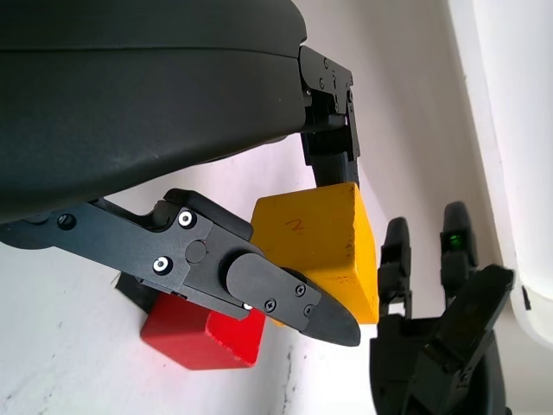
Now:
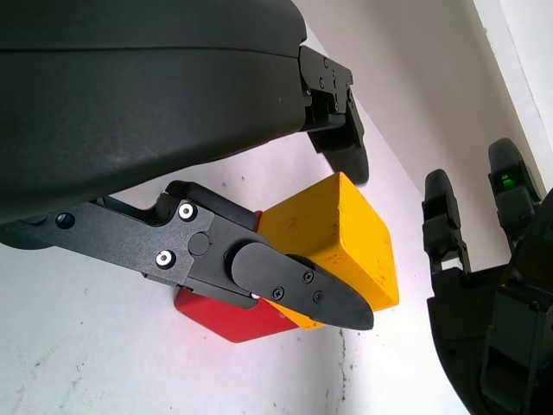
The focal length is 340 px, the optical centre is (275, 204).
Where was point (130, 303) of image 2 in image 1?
[100, 336]
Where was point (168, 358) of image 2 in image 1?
[129, 386]
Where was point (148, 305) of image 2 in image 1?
[116, 337]
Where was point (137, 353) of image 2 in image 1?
[102, 382]
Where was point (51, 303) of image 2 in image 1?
[28, 338]
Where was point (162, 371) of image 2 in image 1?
[122, 398]
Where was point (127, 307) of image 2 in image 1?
[97, 339]
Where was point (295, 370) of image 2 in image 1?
[242, 393]
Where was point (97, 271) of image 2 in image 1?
[73, 306]
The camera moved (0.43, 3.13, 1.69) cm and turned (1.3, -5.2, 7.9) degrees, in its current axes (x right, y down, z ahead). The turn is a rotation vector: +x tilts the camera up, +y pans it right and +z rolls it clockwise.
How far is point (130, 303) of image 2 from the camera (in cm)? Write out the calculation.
In image 1: (100, 336)
Lens distortion: small
Without the rotation = (100, 336) rotated by (-1.3, 5.2, -7.9) degrees = (155, 360)
Parallax in y = 360 − 303 = 57 px
Pixels from centre = 360 − 204 = 156 px
Depth = (focal length × move down − pixels from centre × move ahead) ÷ parallax = (340 × 3.13 − 156 × 1.69) ÷ 57 = (1064.2 − 263.64) ÷ 57 = 800.56 ÷ 57 = 14.0 cm
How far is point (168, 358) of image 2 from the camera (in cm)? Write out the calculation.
In image 1: (129, 386)
Lens distortion: small
Without the rotation = (129, 386) rotated by (-1.3, 5.2, -7.9) degrees = (189, 406)
Parallax in y = 406 − 358 = 48 px
Pixels from centre = 406 − 204 = 202 px
Depth = (focal length × move down − pixels from centre × move ahead) ÷ parallax = (340 × 3.13 − 202 × 1.69) ÷ 48 = (1064.2 − 341.38) ÷ 48 = 722.82 ÷ 48 = 15.1 cm
